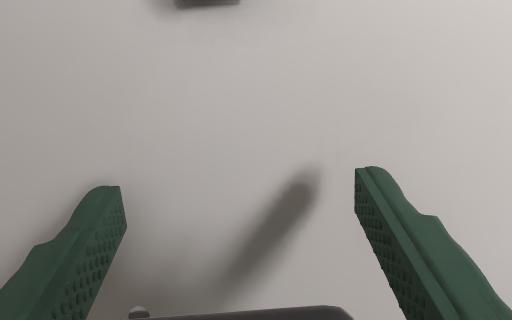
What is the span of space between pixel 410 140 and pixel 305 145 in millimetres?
46

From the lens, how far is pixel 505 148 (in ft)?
0.693

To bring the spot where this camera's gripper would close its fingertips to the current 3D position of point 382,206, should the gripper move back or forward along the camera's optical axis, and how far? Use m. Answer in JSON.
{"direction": "back", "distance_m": 0.031}

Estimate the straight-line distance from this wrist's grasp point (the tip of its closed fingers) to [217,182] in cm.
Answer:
4.7

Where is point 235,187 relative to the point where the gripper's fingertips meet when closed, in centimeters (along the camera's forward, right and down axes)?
(4.6, -0.3, -0.1)

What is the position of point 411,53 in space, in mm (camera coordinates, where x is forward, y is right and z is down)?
(195, 63, -43)

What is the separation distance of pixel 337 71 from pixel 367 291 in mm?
111

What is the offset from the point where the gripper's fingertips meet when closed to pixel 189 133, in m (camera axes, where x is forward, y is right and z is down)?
(0.036, -0.022, -0.025)

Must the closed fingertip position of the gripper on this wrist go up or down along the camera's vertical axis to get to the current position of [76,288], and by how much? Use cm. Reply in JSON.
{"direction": "down", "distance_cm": 1.8}

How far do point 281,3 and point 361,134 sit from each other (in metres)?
0.065

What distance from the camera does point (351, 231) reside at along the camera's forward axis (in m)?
0.224

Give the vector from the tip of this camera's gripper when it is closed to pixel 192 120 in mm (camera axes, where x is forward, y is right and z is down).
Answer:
(34, -21, -30)

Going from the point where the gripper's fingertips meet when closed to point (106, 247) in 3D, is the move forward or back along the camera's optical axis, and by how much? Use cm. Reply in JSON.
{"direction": "back", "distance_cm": 2.4}

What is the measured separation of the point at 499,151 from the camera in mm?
212

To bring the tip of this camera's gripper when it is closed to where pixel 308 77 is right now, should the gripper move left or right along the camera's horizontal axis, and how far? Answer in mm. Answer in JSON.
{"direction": "right", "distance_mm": 28}

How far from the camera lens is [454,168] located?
8.42 inches

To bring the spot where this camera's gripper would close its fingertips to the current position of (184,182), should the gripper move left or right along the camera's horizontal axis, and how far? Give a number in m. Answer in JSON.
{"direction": "left", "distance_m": 0.026}

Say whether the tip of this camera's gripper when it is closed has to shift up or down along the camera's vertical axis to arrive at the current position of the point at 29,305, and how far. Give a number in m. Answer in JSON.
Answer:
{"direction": "down", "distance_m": 0.018}

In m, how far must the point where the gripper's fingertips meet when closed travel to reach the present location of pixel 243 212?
0.052

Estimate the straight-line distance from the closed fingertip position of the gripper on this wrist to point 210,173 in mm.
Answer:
46
